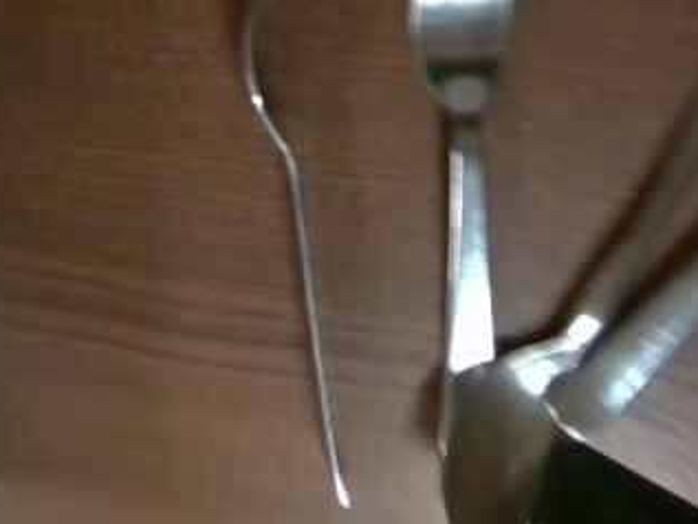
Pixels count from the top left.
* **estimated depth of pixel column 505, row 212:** 22.3 cm
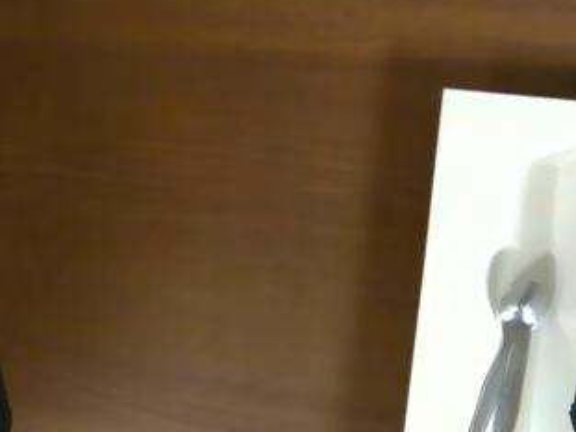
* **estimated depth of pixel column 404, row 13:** 40.8 cm
